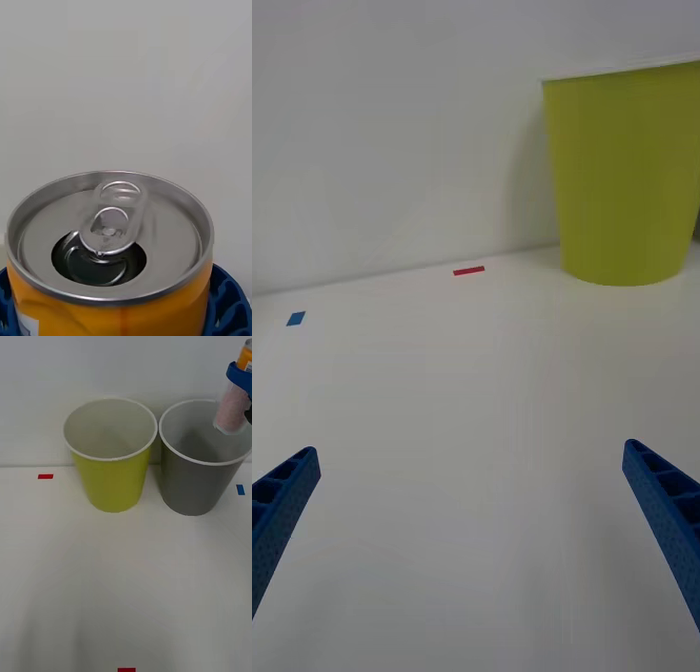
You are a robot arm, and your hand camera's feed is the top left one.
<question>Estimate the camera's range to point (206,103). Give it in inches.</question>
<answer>11.8 in</answer>
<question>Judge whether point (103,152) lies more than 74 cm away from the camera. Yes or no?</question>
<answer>no</answer>
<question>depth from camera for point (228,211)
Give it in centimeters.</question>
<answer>32.5 cm</answer>
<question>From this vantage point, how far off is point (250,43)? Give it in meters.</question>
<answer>0.278 m</answer>
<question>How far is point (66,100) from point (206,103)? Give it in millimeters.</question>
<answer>122 mm</answer>
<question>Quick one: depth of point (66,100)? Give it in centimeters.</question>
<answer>33.0 cm</answer>
